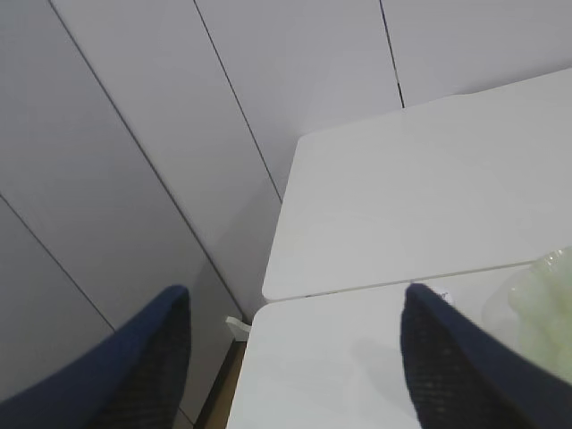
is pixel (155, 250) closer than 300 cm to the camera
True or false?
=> true
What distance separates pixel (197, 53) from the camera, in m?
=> around 1.075 m
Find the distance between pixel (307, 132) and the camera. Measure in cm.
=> around 116.4 cm
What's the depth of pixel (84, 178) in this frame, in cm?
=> around 107.6 cm
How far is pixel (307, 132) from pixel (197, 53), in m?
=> around 0.338 m
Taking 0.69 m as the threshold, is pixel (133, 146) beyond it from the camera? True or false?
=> true
